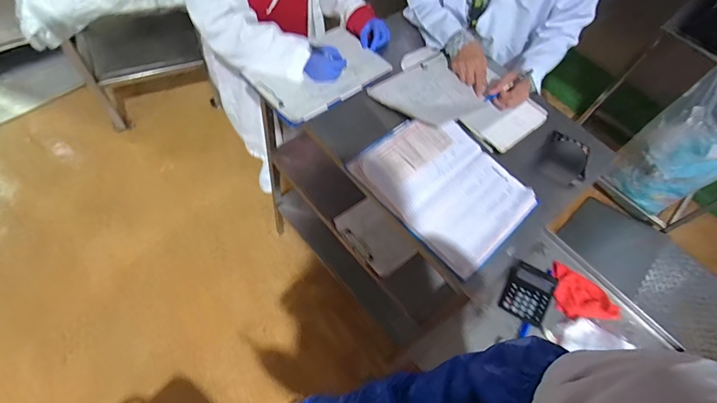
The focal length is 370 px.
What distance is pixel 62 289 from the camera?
5.415 ft

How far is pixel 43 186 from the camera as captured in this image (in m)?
1.96

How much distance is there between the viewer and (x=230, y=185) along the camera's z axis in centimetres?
197.8

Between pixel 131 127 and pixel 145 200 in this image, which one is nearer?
pixel 145 200

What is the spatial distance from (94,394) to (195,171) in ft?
3.59

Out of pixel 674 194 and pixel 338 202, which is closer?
pixel 338 202

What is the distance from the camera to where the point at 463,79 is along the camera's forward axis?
101.9 cm

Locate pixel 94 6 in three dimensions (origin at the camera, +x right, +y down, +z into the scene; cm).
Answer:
(-100.1, -74.2, 142.1)

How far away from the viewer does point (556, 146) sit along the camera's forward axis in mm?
920

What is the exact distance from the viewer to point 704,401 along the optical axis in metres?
0.21

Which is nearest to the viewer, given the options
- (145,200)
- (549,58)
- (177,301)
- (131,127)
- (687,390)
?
(687,390)

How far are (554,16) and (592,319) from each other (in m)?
0.82

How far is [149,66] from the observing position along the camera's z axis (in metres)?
1.99

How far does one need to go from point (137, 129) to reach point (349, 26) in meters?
1.58

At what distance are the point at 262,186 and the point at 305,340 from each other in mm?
806

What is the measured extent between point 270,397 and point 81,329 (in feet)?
2.73

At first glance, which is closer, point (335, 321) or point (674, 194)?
point (335, 321)

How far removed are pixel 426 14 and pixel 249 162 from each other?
1287mm

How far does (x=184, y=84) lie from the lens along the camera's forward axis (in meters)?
2.19

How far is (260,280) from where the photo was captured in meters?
1.70

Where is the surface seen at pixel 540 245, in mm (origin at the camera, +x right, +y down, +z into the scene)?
(515, 124, 1057)

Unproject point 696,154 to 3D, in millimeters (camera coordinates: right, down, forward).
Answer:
(1668, -232, 1845)

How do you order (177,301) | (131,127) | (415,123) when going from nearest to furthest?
(415,123), (177,301), (131,127)
